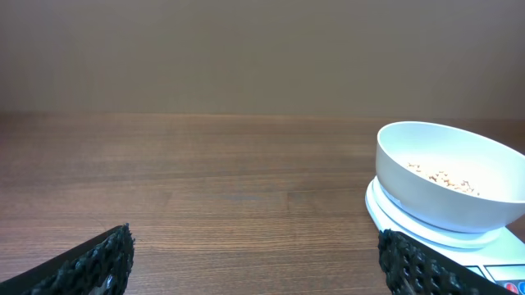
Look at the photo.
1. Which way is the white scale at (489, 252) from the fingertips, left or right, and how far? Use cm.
Close to 24.1 cm right.
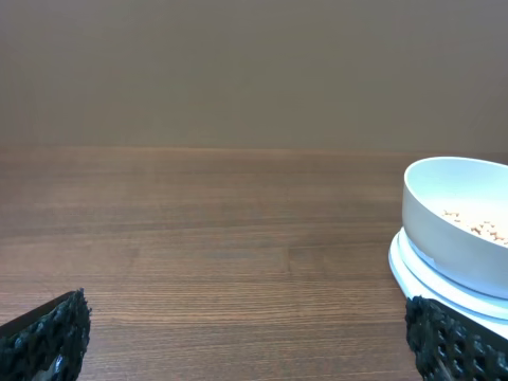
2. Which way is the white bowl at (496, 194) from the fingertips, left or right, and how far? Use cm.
Close to 25.9 cm right.
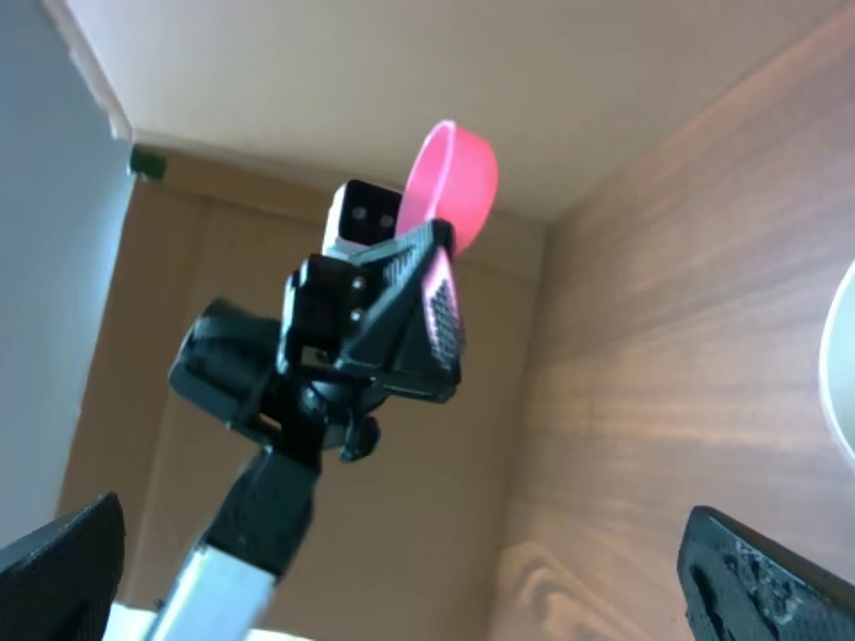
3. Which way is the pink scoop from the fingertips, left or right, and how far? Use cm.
Close to 2.1 cm right.
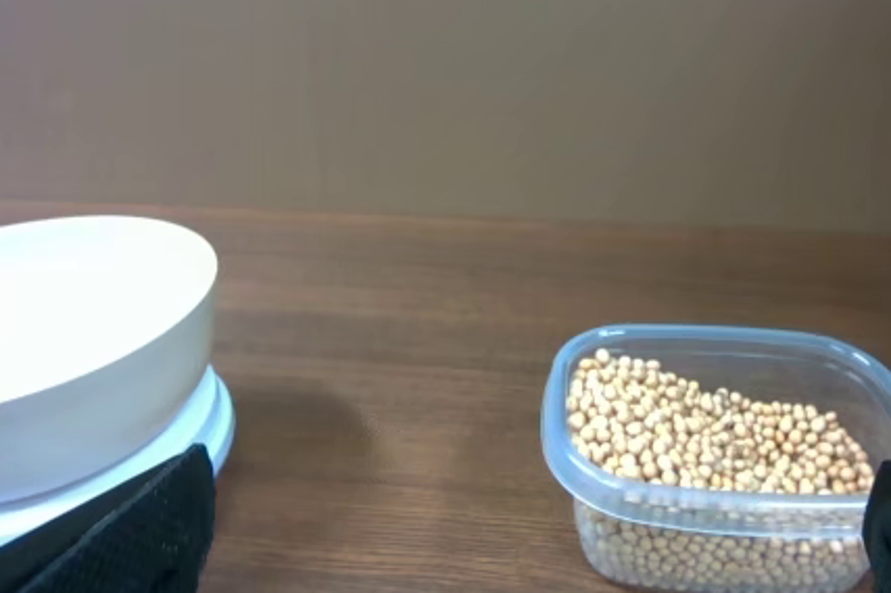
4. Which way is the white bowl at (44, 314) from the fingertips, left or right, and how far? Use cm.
Close to 27.0 cm left.
